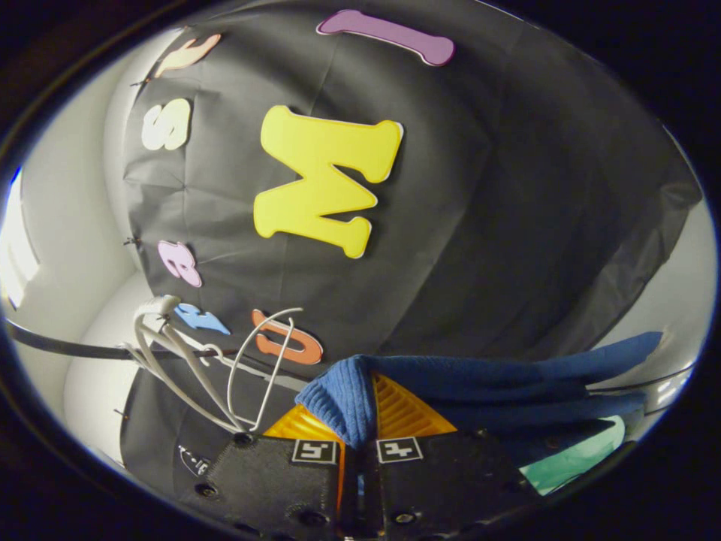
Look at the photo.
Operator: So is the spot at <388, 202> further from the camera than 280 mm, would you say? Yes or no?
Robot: Yes
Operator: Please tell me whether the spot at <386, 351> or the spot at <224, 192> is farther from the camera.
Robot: The spot at <386, 351>
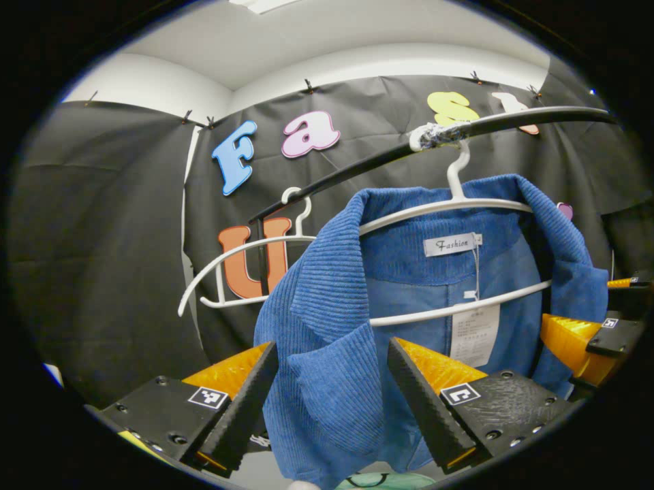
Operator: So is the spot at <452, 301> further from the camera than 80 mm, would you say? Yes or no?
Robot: Yes
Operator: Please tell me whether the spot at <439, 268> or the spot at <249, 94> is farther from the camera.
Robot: The spot at <249, 94>
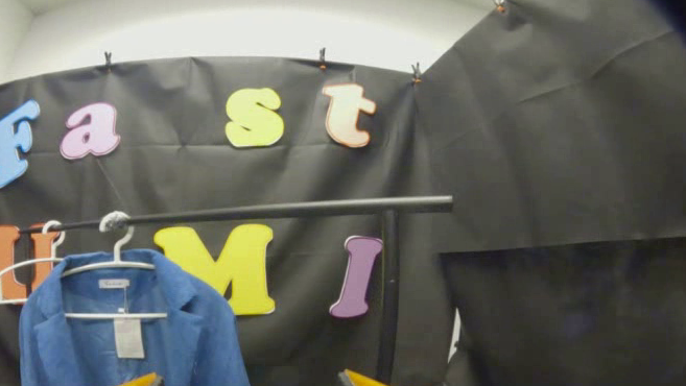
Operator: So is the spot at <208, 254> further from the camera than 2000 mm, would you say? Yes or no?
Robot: No
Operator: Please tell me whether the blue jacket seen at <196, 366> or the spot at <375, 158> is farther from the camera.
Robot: The spot at <375, 158>
